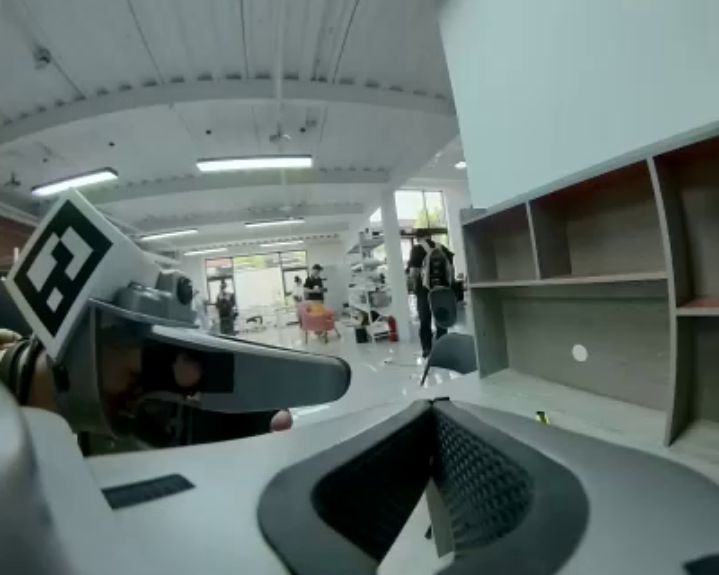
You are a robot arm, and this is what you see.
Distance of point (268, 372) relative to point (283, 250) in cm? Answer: 496 cm
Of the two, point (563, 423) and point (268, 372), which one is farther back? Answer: point (563, 423)
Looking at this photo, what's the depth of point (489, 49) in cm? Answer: 69 cm
